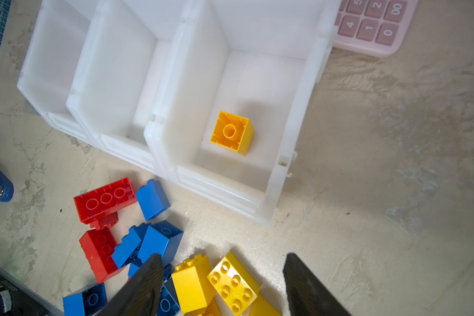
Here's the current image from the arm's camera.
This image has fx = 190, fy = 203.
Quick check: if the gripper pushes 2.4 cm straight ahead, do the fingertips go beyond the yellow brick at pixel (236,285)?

no

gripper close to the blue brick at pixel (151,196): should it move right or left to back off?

right

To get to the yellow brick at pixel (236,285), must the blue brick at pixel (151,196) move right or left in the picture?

right

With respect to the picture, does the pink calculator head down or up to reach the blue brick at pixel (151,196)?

down

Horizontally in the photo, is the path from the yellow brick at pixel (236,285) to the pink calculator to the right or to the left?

right

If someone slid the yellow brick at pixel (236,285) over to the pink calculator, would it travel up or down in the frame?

up

